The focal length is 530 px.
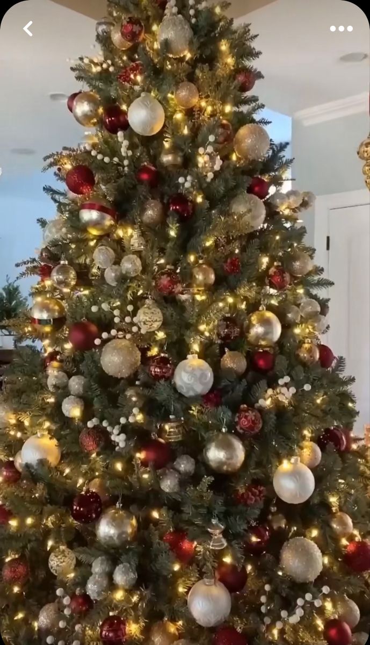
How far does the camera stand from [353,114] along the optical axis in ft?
9.16

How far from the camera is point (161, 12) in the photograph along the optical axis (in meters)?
1.29

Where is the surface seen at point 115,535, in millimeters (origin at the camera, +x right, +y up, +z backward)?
(-137, -419, -1052)

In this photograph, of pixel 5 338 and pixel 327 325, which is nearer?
pixel 327 325

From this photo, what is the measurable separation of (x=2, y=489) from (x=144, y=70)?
1.01 metres

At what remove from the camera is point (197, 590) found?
3.29ft

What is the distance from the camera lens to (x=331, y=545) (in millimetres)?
1155

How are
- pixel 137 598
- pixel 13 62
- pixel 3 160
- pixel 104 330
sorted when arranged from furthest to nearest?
pixel 3 160 > pixel 13 62 > pixel 104 330 > pixel 137 598

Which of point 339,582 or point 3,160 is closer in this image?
point 339,582

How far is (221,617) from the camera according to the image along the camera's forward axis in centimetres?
99

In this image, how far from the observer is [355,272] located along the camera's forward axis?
9.41 ft

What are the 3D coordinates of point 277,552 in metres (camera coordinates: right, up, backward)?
(0.20, -0.49, -1.14)

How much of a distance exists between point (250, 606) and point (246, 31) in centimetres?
128

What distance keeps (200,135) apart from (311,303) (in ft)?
1.55

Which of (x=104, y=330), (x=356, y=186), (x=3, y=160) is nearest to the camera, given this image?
(x=104, y=330)

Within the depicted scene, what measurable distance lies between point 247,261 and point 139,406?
39 centimetres

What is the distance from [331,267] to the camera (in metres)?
2.95

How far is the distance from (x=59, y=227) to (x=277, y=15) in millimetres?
1316

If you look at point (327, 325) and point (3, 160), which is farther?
point (3, 160)

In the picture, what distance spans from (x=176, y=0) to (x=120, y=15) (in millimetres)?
141

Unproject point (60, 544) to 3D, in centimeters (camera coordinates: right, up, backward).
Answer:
(-26, -47, -114)

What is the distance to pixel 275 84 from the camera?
102 inches

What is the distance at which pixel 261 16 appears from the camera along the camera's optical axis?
2010 mm
